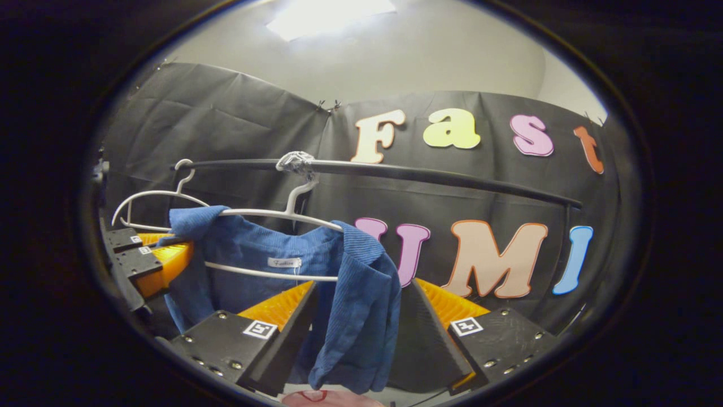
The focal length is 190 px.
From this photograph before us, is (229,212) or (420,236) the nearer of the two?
(229,212)

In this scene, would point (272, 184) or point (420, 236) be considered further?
point (272, 184)

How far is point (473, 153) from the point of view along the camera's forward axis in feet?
1.83

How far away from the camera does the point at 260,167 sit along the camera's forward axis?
0.759 ft

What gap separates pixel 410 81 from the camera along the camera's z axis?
31.36 inches

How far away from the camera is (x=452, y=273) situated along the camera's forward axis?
1.658ft

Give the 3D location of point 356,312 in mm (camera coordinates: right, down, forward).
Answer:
(-10, 174, 222)

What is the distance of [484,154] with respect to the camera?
53.4 cm

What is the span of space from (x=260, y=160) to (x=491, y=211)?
0.65 metres

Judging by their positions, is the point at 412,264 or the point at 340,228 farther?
the point at 412,264

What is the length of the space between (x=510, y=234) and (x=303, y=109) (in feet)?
4.01

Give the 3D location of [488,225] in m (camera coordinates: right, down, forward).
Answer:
(0.395, 0.063, 0.464)

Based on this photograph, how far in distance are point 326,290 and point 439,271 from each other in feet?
1.44

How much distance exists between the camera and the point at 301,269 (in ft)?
0.84

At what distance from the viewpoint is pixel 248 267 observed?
20.9 cm

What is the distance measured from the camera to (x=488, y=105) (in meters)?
0.54

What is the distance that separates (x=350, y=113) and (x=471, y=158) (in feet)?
2.51

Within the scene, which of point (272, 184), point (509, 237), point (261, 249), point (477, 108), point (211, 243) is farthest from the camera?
point (272, 184)

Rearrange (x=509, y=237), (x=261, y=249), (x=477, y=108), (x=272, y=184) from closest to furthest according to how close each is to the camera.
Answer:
1. (x=261, y=249)
2. (x=509, y=237)
3. (x=477, y=108)
4. (x=272, y=184)

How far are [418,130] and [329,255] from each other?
703mm

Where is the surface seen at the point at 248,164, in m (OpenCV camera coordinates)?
(-0.180, -0.078, 0.232)

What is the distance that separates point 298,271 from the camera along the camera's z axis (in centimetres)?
25.3

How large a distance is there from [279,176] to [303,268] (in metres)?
0.71
